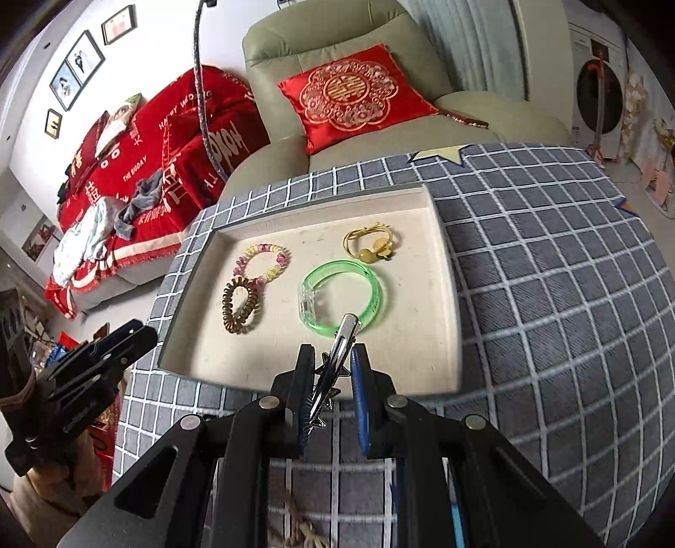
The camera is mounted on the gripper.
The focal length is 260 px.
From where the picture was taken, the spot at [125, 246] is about 989 millimeters away.
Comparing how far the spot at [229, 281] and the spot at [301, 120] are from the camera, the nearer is the spot at [229, 281].
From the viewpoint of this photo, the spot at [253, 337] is 248 millimeters away.
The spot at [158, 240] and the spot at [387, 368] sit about 1124 millimeters from each other.
